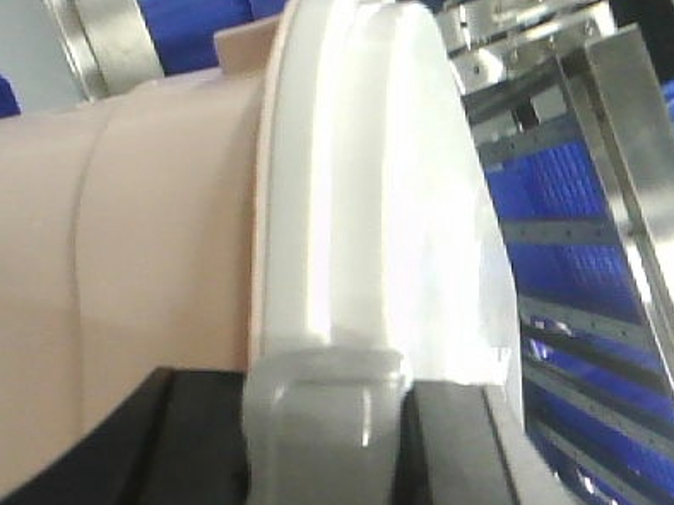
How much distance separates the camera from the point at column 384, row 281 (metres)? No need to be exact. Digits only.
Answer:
0.11
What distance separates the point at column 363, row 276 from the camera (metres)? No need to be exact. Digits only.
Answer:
0.11
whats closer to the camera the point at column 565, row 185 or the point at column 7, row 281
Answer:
point at column 7, row 281
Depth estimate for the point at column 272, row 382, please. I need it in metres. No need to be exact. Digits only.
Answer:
0.10
